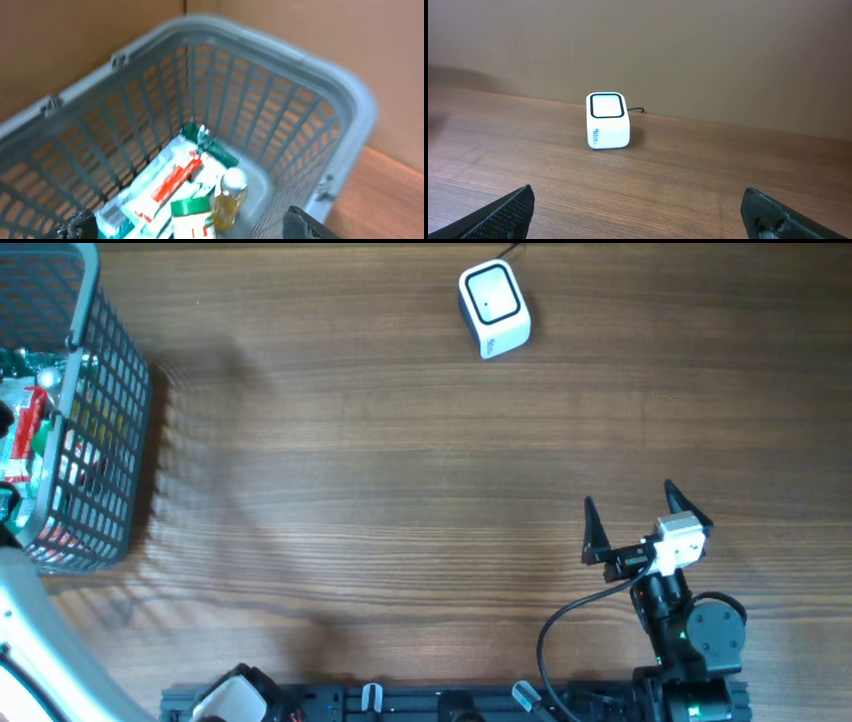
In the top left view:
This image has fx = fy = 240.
> Left/right offset of the little bottle at 228,199 with respect to the end effector?
[A] left 5 centimetres
[B] right 5 centimetres
[B]
> Do you need to move left to be aligned with the toothpaste box at 166,186?
[A] Yes
[B] No
[A]
> Alignment to the jar at 194,230, two components please: lateral and vertical.
[A] right 0 centimetres; up 20 centimetres
[B] right 0 centimetres; down 20 centimetres
[B]
> Quick check: fingertips to the toothpaste box at 166,186, along the approach axis, how far?
[A] 18 centimetres
[B] 27 centimetres
[B]
> How far should the end effector advance along its axis to be level with the little bottle at 228,199?
[A] 20 centimetres
[B] 30 centimetres
[A]
> how far do I still have to push forward to be even with the jar at 194,230
[A] 10 centimetres
[B] 18 centimetres
[C] 32 centimetres
[B]
